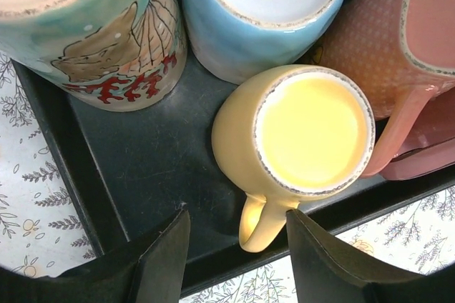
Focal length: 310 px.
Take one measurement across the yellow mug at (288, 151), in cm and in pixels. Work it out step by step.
True span ≈ 6.8 cm
Opposite edges: (239, 86), (323, 197)
Span in pixels = √((323 − 239)² + (197 − 86)²) = 139 px
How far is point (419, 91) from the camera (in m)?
0.147
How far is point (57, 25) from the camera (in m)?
0.089
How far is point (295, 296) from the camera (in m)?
0.248
